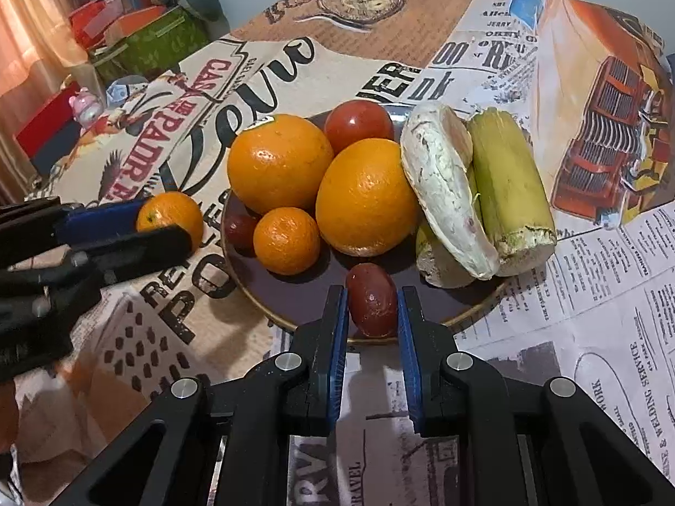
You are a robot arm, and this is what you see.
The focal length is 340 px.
Query: Tell me how wide the small mandarin is.
Result: The small mandarin is roughly 3.8 cm across.
Query: Work out whether the red tomato or the small mandarin is the more distant one.
Result: Between the red tomato and the small mandarin, the more distant from the lens is the red tomato.
Query: Do you think the small dark red date-like fruit or the dark plate is closer to the camera?
Result: When the small dark red date-like fruit and the dark plate are compared by distance to the camera, the closer is the small dark red date-like fruit.
Query: What depth does the camera see the printed newspaper-style cloth at?
Result: The depth of the printed newspaper-style cloth is 14.4 cm.
